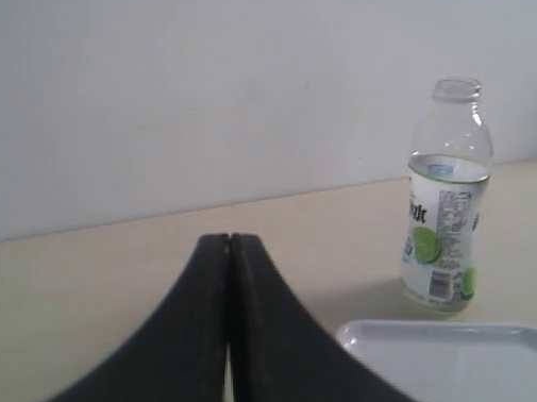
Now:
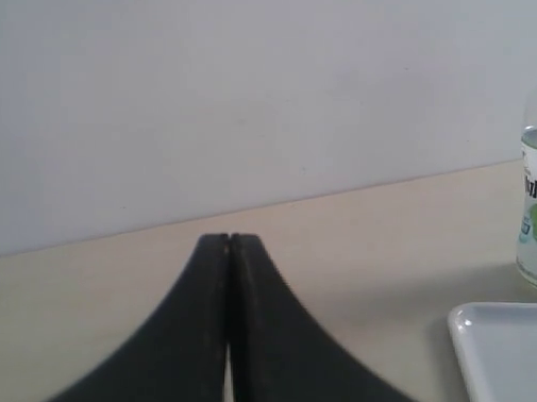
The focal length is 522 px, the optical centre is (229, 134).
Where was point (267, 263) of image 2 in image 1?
on the gripper
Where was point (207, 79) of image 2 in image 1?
[108, 84]
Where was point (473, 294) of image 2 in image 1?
[360, 311]
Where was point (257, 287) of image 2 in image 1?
on the gripper
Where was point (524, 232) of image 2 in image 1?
[407, 252]
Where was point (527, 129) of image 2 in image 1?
[414, 155]
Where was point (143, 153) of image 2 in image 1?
[32, 160]
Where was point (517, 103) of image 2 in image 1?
[404, 126]
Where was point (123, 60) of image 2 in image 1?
[14, 58]
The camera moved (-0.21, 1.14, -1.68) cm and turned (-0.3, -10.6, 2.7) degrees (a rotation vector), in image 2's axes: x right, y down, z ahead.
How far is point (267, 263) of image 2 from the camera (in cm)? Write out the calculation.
Same point in image 1: it moves with the camera, so can't triangulate
Estimated depth ≈ 9.9 cm
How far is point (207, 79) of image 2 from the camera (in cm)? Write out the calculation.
Same point in image 1: (108, 84)
Lens distortion: small
With the camera's turn undone = (108, 84) rotated by (0.3, 10.6, -2.7) degrees = (204, 86)
Shift in y = 86 - 79 = 7 px, too small to triangulate
Estimated depth ≈ 65.5 cm
